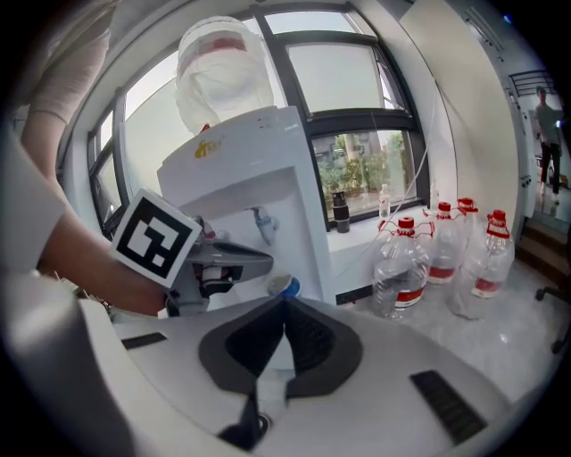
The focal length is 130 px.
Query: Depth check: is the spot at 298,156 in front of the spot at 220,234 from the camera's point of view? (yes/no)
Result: Yes.
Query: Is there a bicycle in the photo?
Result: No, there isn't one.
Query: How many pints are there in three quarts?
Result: There are six pints in three quarts.
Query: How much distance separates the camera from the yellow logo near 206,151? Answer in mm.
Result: 179
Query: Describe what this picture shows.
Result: A wide-angle view shows a gripper in front of a white water dispenser by a window, with a person's arm on the left and big clear bottles on the right.
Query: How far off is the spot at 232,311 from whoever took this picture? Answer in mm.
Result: 76
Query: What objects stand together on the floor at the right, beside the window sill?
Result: Large clear plastic bottles
